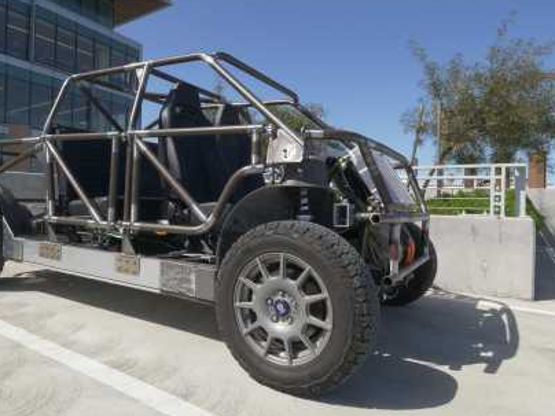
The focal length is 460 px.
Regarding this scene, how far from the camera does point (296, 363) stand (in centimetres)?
242

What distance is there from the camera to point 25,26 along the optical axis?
24.0m

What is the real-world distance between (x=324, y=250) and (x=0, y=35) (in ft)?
88.7

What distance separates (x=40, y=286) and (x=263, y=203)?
307cm

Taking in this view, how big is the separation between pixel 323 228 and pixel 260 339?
0.74 m

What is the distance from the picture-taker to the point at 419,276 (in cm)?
427

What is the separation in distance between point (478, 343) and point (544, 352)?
16.5 inches

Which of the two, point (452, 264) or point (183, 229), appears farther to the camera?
point (452, 264)

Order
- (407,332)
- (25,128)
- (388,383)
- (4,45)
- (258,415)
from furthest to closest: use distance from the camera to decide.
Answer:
(4,45)
(25,128)
(407,332)
(388,383)
(258,415)

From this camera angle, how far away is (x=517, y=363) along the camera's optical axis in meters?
3.19

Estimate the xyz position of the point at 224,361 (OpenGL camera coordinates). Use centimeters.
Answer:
(-33, -95, -284)

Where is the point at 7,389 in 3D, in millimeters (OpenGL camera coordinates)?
(-1374, -923, -2250)

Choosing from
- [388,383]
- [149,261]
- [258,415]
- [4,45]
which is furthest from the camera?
[4,45]

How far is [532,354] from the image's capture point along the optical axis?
3397 mm

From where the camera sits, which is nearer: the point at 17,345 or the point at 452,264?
the point at 17,345

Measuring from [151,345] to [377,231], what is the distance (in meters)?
1.68

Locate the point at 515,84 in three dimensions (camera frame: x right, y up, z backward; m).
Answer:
(4.76, 2.49, -9.66)

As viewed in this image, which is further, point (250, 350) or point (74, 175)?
point (74, 175)

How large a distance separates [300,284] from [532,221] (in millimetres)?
4082

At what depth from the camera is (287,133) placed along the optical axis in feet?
8.91

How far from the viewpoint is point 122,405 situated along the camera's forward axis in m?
2.17

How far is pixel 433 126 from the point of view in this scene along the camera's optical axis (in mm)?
11525

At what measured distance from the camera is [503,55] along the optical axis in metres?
9.91
